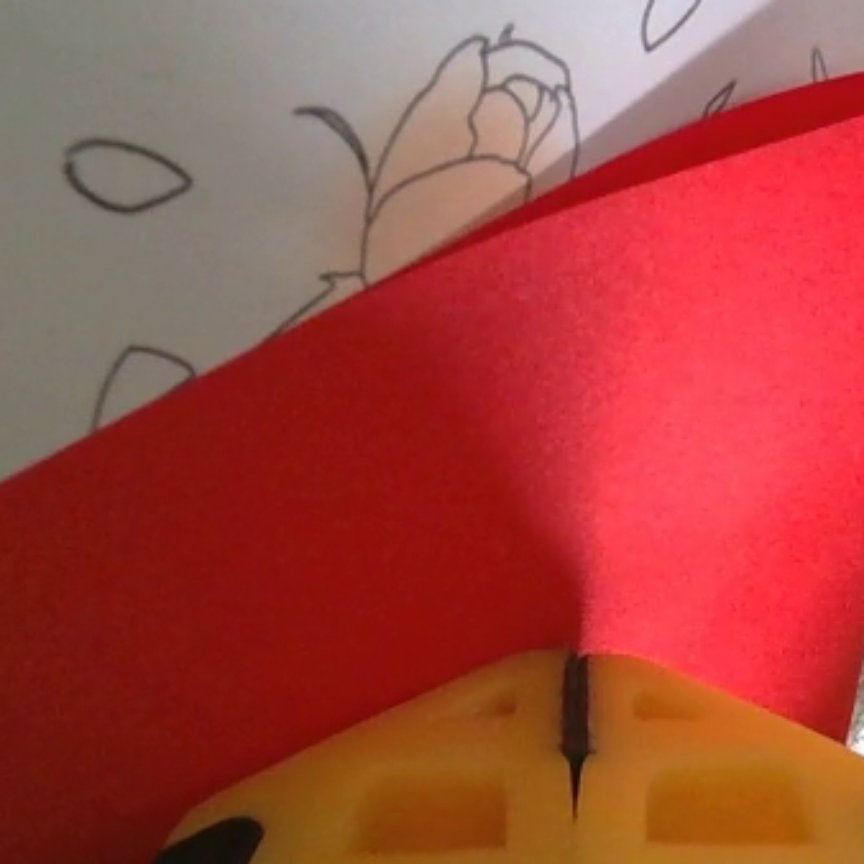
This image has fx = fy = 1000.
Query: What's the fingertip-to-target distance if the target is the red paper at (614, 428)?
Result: 3.1 cm
